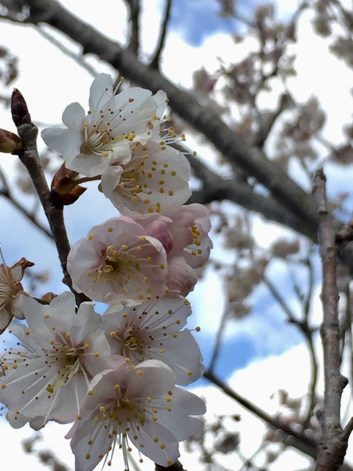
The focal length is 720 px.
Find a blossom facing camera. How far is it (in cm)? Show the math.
Location: (105, 126)
Edge pixels: (59, 152), (164, 93)
Apparent size = sqrt((164 - 59)**2 + (152 - 93)**2) = 120 px
Actual size ~ 3.1 cm
Distance = focal length * actual size / apparent size = 720 * 3.1 / 120 = 18.6 cm
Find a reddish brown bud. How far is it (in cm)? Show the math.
Location: (65, 187)
Edge pixels: (61, 207), (64, 162)
Apparent size = sqrt((64 - 61)**2 + (207 - 162)**2) = 45 px
Actual size ~ 1.1 cm
Distance = focal length * actual size / apparent size = 720 * 1.1 / 45 = 17.6 cm
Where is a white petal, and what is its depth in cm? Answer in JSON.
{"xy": [63, 141], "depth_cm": 17.4}
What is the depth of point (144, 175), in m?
0.187
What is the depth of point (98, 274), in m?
0.168
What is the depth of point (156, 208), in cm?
17.8
